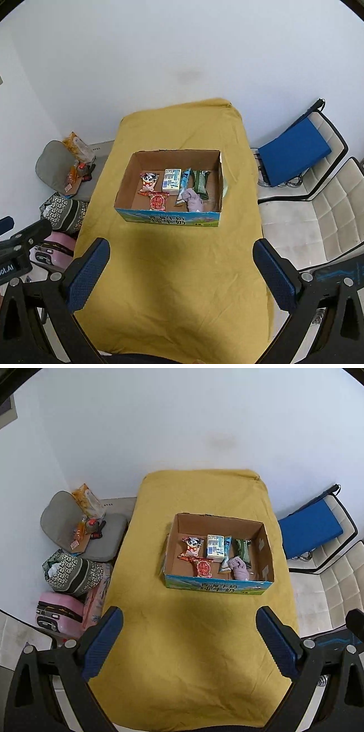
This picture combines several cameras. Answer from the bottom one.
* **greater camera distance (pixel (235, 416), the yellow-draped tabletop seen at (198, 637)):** pixel (235, 416)
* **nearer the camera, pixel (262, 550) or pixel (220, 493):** pixel (262, 550)
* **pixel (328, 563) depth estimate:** 81.5 cm
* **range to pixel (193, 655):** 43.0 cm
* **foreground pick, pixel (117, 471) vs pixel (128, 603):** pixel (128, 603)
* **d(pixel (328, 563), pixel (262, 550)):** 69.6 cm
